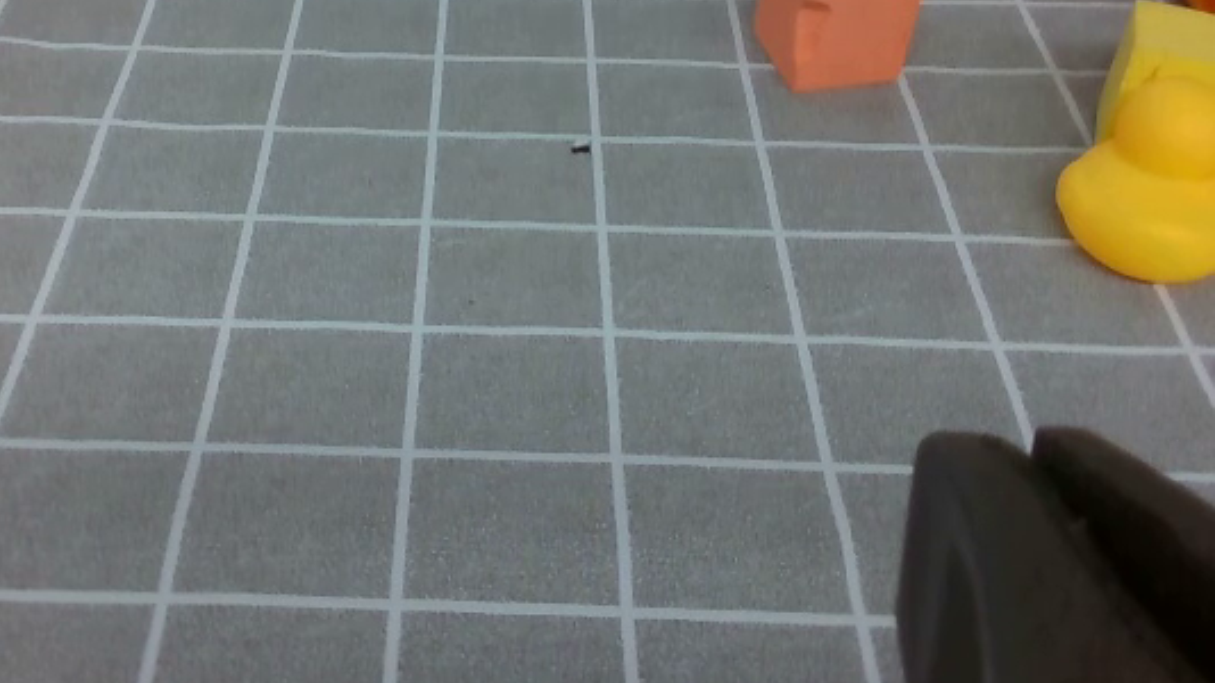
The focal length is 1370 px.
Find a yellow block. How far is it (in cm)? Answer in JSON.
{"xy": [1166, 39], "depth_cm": 40.4}
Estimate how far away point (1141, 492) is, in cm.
9.7
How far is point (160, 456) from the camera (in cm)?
33.2
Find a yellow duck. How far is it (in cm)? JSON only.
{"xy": [1136, 199], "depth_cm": 37.7}
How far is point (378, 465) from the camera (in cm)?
33.1
